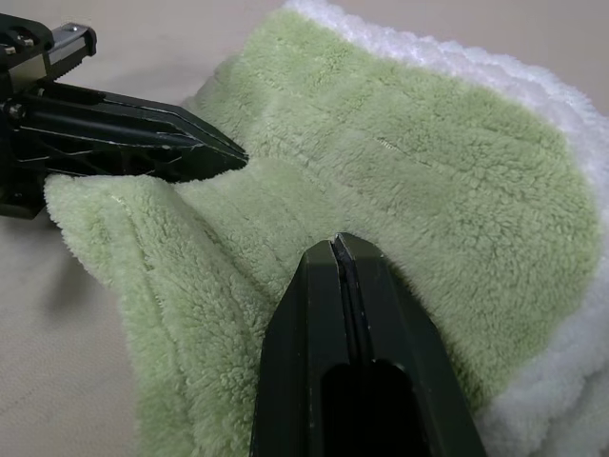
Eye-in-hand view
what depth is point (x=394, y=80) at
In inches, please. 4.0 in
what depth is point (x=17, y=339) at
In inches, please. 4.4 in
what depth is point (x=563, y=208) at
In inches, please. 2.8 in
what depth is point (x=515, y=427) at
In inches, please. 2.5 in
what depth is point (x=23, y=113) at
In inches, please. 4.5 in
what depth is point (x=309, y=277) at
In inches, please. 2.8 in
